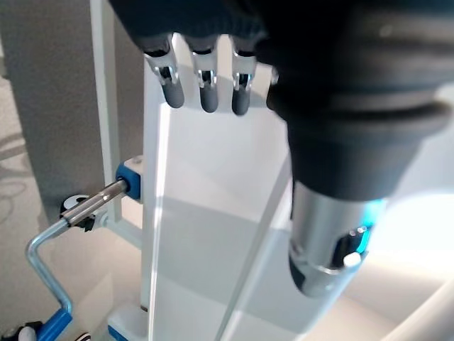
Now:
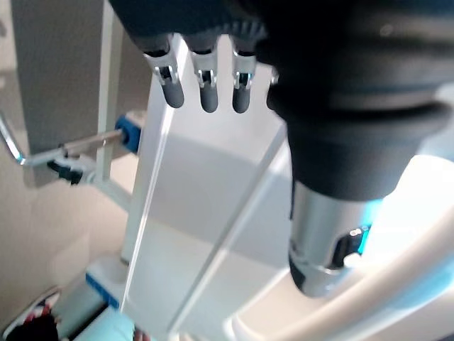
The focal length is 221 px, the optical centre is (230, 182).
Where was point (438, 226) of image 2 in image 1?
out of view
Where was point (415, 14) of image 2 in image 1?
on the gripper
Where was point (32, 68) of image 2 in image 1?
[34, 124]
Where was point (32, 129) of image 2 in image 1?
[42, 182]
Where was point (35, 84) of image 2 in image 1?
[39, 138]
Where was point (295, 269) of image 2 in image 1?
on the gripper
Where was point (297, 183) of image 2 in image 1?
on the gripper
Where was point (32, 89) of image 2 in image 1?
[37, 144]
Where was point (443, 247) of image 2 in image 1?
out of view
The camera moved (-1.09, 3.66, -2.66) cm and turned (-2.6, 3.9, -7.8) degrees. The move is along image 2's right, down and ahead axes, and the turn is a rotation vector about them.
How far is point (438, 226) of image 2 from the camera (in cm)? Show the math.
Match in image 1: out of view, so can't triangulate
Depth ≈ 16.6 cm
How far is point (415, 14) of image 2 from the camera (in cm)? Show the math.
Match in image 1: it moves with the camera, so can't triangulate
Depth ≈ 4.0 cm
